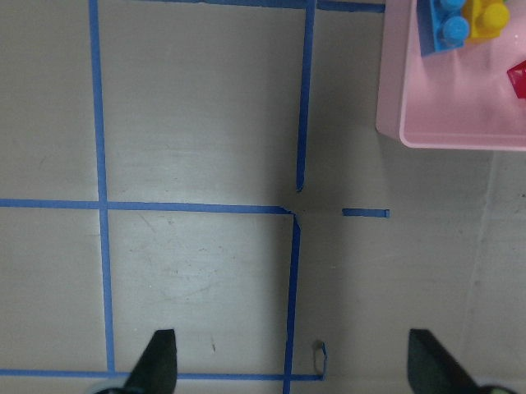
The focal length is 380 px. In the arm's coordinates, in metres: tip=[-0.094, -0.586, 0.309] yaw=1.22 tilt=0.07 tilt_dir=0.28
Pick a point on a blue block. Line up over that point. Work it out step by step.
Blue block: pixel (442, 26)
Going straight down, the gripper lands at: (266, 202)
Offset right in the image ≈ 0.183 m
Offset up in the image ≈ 0.189 m
Image right, in the arm's axes = (cos(yaw), sin(yaw)) = (cos(1.22), sin(1.22)) = (0.344, 0.939)
Image up, in the arm's axes = (-sin(yaw), cos(yaw)) = (-0.939, 0.344)
Move = offset right * image right + offset up * image up = 0.183 * (0.344, 0.939) + 0.189 * (-0.939, 0.344) = (-0.115, 0.237) m
Target = tip + move = (-0.094, -0.586) + (-0.115, 0.237) = (-0.209, -0.349) m
Distance to move = sqrt((-0.115)^2 + 0.237^2) = 0.263 m
Already lined up (within 0.02 m)? 0.263 >= 0.02, so no
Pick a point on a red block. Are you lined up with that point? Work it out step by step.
Red block: pixel (514, 71)
Going straight down, the gripper lands at: (266, 202)
Offset right in the image ≈ 0.293 m
Offset up in the image ≈ 0.149 m
Image right, in the arm's axes = (cos(yaw), sin(yaw)) = (cos(1.22), sin(1.22)) = (0.344, 0.939)
Image up, in the arm's axes = (-sin(yaw), cos(yaw)) = (-0.939, 0.344)
Move = offset right * image right + offset up * image up = 0.293 * (0.344, 0.939) + 0.149 * (-0.939, 0.344) = (-0.039, 0.326) m
Target = tip + move = (-0.094, -0.586) + (-0.039, 0.326) = (-0.133, -0.260) m
Distance to move = sqrt((-0.039)^2 + 0.326^2) = 0.328 m
Lined up (within 0.02 m)? 0.328 >= 0.02, so no
